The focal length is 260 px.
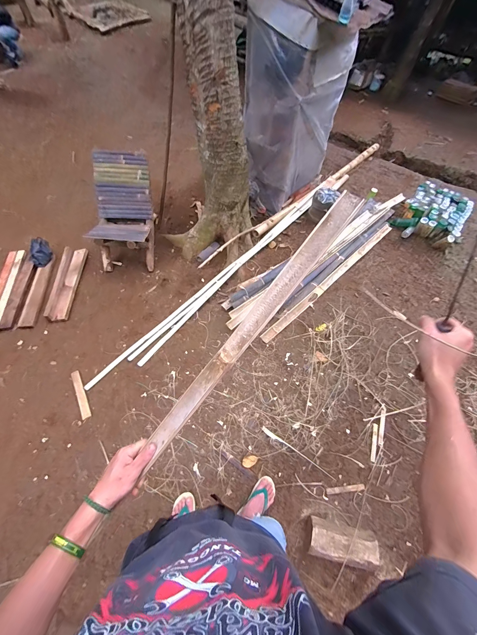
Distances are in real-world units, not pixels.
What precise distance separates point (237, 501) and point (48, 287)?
198.2 centimetres

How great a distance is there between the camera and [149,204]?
212.4 cm

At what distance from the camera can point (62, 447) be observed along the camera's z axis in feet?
4.569

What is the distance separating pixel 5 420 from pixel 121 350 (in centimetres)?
70.3

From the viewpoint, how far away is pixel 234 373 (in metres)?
1.653

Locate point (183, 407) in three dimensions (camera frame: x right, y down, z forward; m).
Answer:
(-0.102, 0.169, 0.490)

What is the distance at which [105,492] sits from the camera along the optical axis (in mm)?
449

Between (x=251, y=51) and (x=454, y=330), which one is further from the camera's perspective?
(x=251, y=51)

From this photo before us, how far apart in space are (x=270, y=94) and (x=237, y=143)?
0.583 m

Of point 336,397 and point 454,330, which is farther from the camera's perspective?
point 336,397

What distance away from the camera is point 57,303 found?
1945mm

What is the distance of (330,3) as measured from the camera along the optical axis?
59.55 inches

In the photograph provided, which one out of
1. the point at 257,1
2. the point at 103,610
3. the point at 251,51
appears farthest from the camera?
the point at 251,51

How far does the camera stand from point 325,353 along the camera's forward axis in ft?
5.508

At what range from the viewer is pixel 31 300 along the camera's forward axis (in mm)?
1959

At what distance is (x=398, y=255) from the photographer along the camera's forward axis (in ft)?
7.218

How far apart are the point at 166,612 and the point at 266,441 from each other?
123.2 cm

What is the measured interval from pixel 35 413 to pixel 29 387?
188 millimetres

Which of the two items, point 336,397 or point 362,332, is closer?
point 336,397

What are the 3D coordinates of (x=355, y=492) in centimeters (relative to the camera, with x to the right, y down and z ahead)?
(57.4, 85.8, 128.1)

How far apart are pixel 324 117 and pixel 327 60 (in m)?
0.505

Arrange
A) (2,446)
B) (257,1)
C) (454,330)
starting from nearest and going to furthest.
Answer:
(454,330) < (2,446) < (257,1)

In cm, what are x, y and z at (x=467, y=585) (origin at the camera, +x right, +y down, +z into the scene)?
(22.5, 26.4, 25.7)
